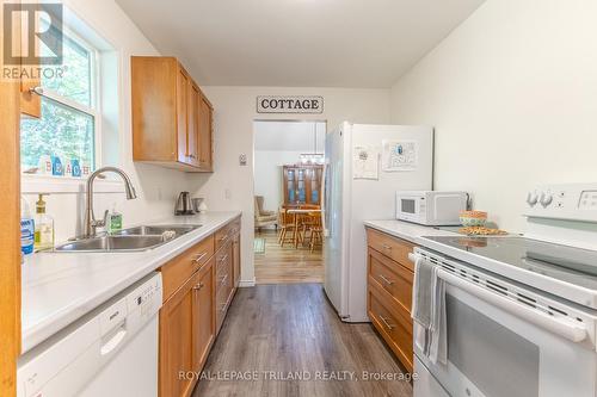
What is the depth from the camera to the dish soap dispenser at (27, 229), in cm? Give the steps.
Edge pixels: (25, 199), (25, 255)
Physical span across the view ≈ 21.6 cm
Apparent span = 255 − 199 = 56 px
Focal length ≈ 290 px
Depth = focal length × physical span / apparent span = 290 × 21.6 / 56 = 111.9 cm
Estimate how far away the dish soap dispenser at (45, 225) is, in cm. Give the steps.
Edge pixels: (44, 194), (44, 249)
Physical span across the view ≈ 24.2 cm
Apparent span = 249 − 194 = 55 px
Depth = focal length × physical span / apparent span = 290 × 24.2 / 55 = 127.6 cm
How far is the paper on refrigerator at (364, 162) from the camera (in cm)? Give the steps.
Edge pixels: (366, 145), (366, 179)
Physical span across the view ≈ 29.0 cm
Apparent span = 179 − 145 = 34 px
Depth = focal length × physical span / apparent span = 290 × 29.0 / 34 = 247.4 cm
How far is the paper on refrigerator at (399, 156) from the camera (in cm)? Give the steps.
Edge pixels: (382, 156), (417, 156)
Physical span across the view ≈ 30.6 cm
Apparent span = 417 − 382 = 35 px
Depth = focal length × physical span / apparent span = 290 × 30.6 / 35 = 253.5 cm
